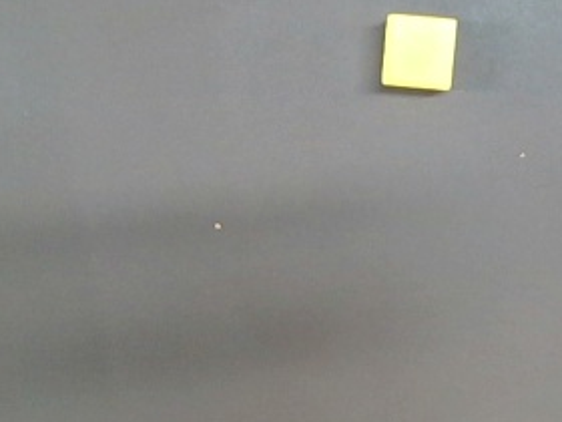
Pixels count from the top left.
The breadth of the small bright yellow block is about 4.9 centimeters.
